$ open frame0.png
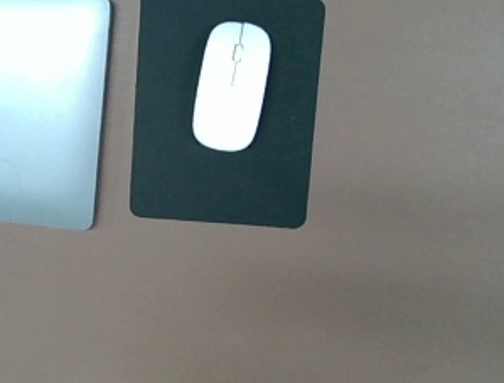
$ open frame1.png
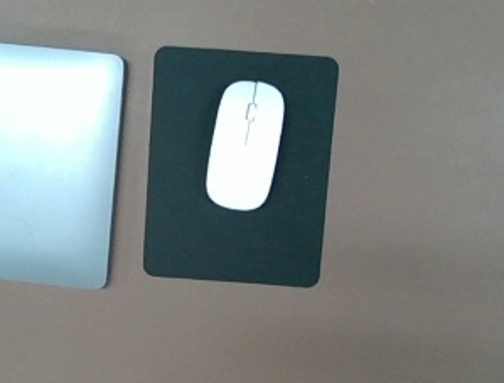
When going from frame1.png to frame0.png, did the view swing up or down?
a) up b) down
b
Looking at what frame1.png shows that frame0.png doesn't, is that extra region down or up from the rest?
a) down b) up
b
